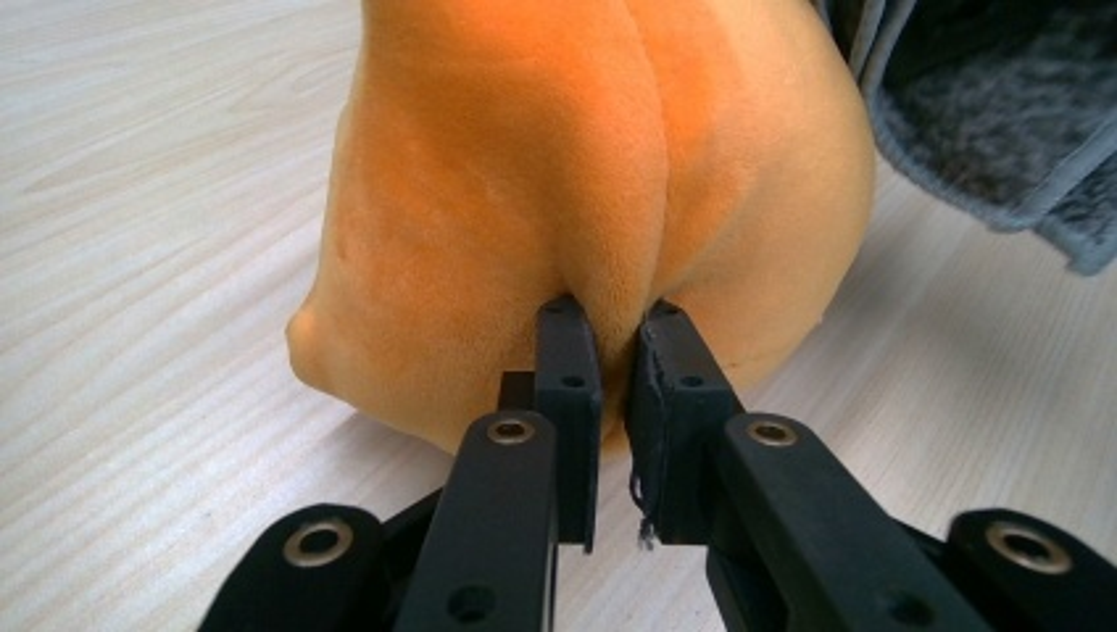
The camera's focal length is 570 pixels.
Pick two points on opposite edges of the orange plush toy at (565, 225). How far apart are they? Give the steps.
True span ≈ 10.7 cm
Edges: (325, 225), (862, 225)
Span in the image = 862 − 325 = 537 px
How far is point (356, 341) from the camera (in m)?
0.10
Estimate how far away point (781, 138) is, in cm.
11.2
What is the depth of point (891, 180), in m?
0.26
